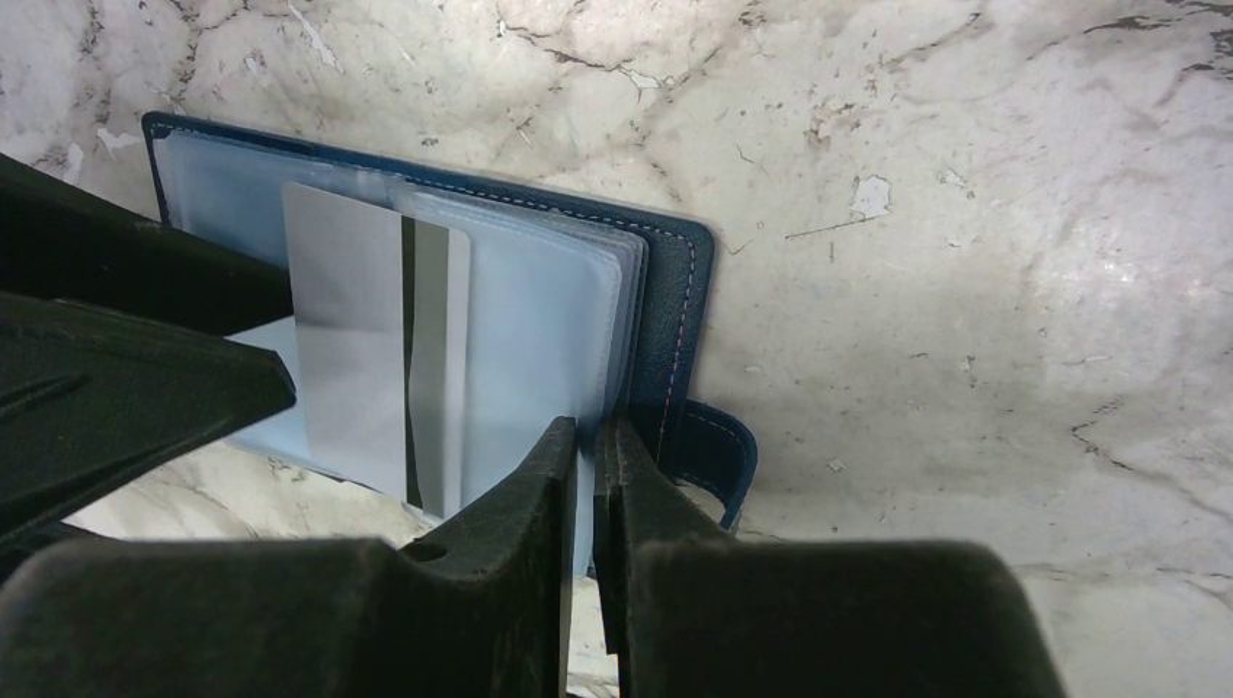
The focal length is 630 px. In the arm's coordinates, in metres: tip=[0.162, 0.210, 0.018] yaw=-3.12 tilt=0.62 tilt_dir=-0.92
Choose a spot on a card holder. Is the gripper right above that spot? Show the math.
Card holder: at (700, 444)
Where the gripper would land: (607, 414)
Gap right in the image ≈ 0.024 m
Gap up in the image ≈ -0.003 m
Image right, in the arm's axes = (cos(yaw), sin(yaw)) = (cos(-3.12), sin(-3.12)) = (-1.000, -0.022)
Image up, in the arm's axes = (-sin(yaw), cos(yaw)) = (0.022, -1.000)
Move = gap right × image right + gap up × image up = 0.024 × (-1.000, -0.022) + (-0.003) × (0.022, -1.000) = (-0.024, 0.002) m
New position = tip + move = (0.162, 0.210) + (-0.024, 0.002) = (0.138, 0.212) m
Distance to move = √((-0.024)² + 0.002²) = 0.024 m
Lined up (within 0.02 m)? 0.024 ≥ 0.02, so no
